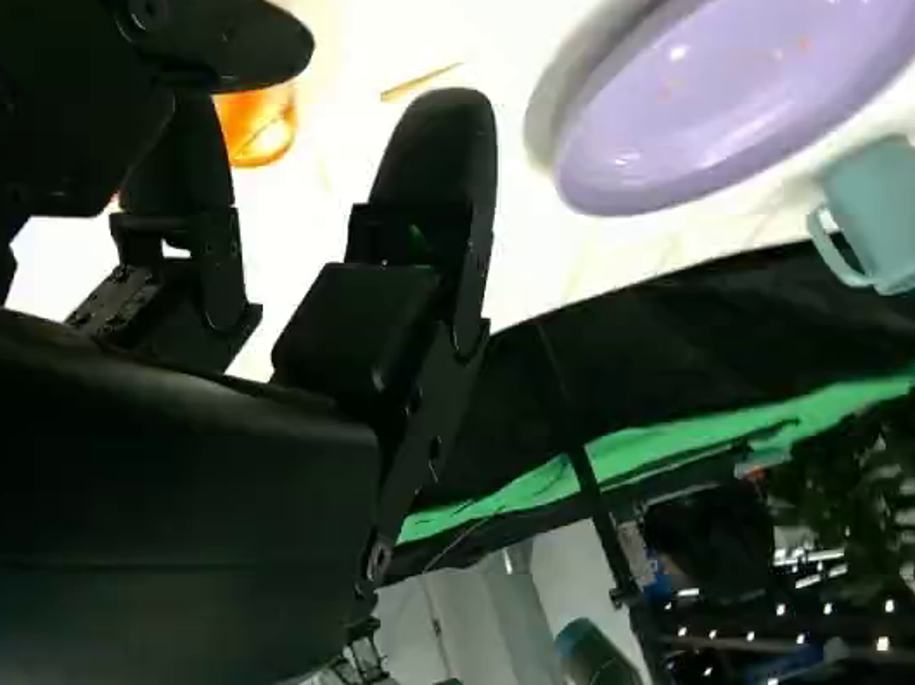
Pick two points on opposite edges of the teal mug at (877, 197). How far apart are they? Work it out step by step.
True size ≈ 11.0 cm
Edge pixels: (877, 140), (877, 293)
Apparent size = 293 - 140 = 153 px
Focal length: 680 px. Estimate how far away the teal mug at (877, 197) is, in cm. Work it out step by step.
Distance = focal length * true size / apparent size = 680 * 11.0 / 153 = 48.9 cm
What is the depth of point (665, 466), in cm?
116.8
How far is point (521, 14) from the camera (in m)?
0.27
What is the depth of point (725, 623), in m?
5.73
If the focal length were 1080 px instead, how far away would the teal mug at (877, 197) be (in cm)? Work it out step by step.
Distance = focal length * true size / apparent size = 1080 * 11.0 / 153 = 77.6 cm
